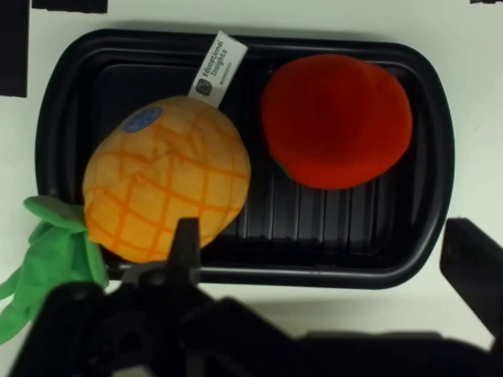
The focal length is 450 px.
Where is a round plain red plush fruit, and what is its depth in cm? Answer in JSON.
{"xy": [337, 114], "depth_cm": 23.0}
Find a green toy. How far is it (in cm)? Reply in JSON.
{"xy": [62, 259], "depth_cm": 24.7}
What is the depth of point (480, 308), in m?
0.133
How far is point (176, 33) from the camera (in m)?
0.278
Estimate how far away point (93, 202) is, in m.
0.237
